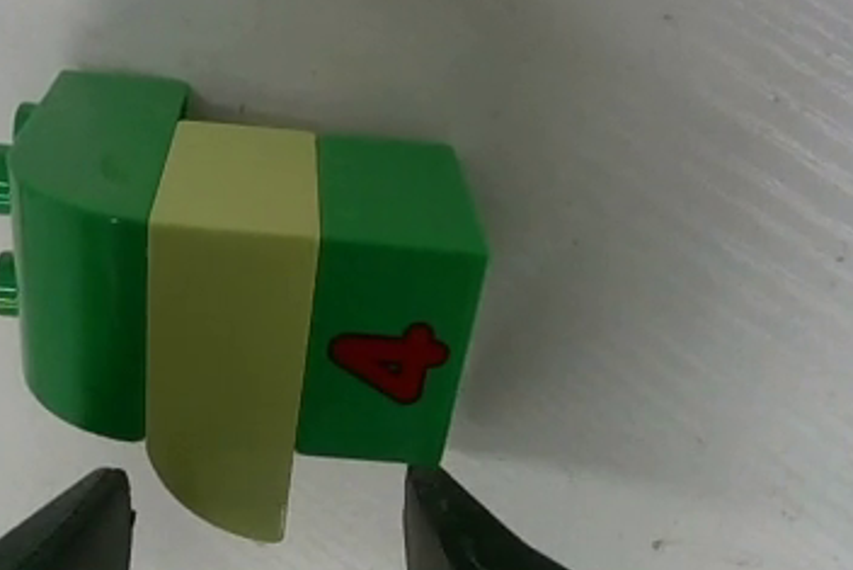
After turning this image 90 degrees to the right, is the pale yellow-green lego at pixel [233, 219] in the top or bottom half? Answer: top
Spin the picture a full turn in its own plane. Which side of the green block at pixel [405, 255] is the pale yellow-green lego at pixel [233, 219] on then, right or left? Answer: left
